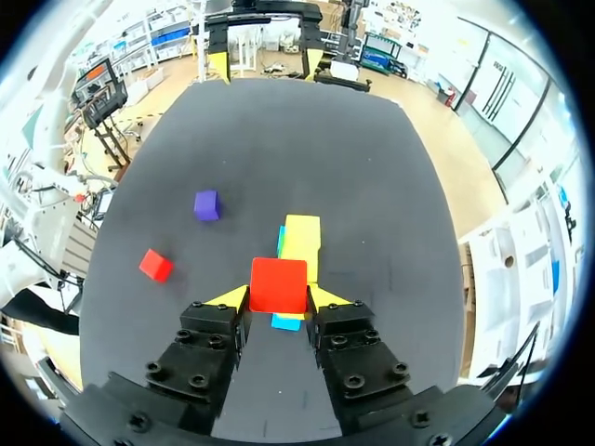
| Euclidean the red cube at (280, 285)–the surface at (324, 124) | 379 mm. |
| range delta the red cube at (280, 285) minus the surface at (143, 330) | -86 mm. |
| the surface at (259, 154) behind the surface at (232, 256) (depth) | 84 mm. |
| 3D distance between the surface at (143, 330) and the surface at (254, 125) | 409 mm. |
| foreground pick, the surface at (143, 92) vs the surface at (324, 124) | The surface at (324, 124). |
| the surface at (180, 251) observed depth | 243 mm. |
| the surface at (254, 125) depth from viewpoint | 367 mm. |
